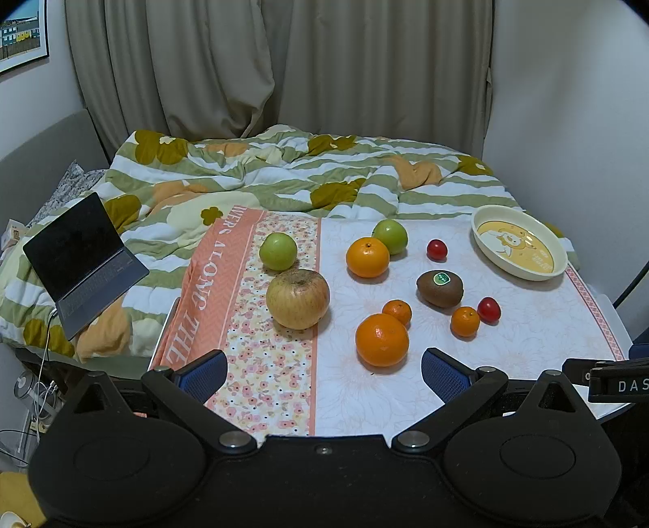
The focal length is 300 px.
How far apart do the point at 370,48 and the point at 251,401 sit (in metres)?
1.517

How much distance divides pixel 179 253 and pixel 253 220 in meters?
0.342

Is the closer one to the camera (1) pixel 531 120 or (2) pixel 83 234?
(2) pixel 83 234

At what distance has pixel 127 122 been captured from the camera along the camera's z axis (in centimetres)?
119.1

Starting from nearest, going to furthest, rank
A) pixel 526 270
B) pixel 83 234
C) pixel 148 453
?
pixel 148 453
pixel 526 270
pixel 83 234

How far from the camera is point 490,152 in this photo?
1.286 metres

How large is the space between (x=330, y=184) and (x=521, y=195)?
86.2 centimetres

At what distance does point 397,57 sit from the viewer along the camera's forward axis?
3.781 ft

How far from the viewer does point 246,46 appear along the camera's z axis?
3.292ft

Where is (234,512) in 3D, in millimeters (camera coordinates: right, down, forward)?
(-16, 39, 40)

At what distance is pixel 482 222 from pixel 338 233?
0.910 feet

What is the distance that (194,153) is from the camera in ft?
3.304

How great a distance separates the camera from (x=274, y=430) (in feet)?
0.894

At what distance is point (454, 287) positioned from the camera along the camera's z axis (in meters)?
0.359

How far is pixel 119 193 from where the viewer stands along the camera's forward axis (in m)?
0.902

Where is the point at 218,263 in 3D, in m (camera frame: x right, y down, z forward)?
(-0.161, -0.030, 0.435)

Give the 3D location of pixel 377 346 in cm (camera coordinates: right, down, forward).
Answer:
(5.2, 6.4, 30.2)

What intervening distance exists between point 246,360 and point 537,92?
137.3 centimetres

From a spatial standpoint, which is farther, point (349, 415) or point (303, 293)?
point (303, 293)

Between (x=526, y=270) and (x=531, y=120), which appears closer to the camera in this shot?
(x=526, y=270)

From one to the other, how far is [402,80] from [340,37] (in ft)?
1.243

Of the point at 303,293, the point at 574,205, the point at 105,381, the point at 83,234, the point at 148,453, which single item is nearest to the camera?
the point at 148,453

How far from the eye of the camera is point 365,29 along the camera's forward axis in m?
1.048
